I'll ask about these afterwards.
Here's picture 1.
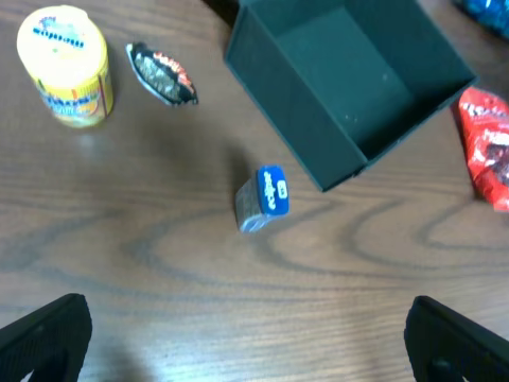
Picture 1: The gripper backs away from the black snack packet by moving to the right.
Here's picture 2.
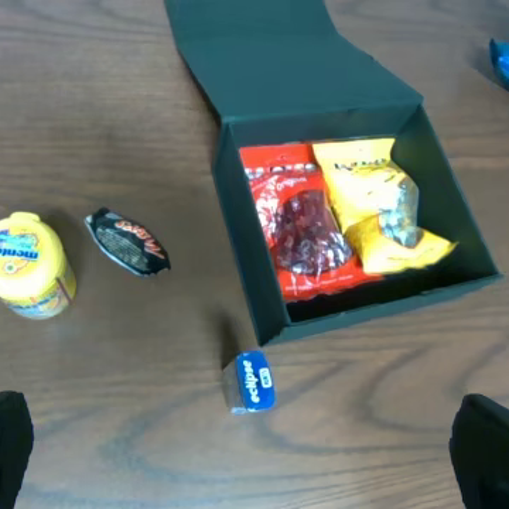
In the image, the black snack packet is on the left.
